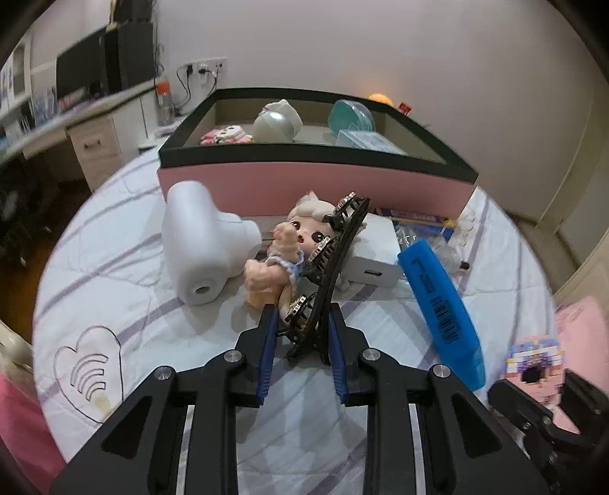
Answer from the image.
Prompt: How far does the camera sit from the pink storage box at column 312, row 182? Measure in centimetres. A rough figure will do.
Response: It's roughly 16 centimetres from the lens.

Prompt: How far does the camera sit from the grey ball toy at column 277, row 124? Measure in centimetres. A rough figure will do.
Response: It's roughly 22 centimetres from the lens.

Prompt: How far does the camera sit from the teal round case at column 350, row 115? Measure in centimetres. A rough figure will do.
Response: It's roughly 26 centimetres from the lens.

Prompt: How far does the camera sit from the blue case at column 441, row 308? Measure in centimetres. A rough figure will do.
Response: It's roughly 11 centimetres from the lens.

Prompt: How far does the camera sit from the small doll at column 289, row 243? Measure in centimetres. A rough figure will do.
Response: It's roughly 12 centimetres from the lens.

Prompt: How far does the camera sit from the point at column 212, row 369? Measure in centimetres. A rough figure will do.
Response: It's roughly 7 centimetres from the lens.

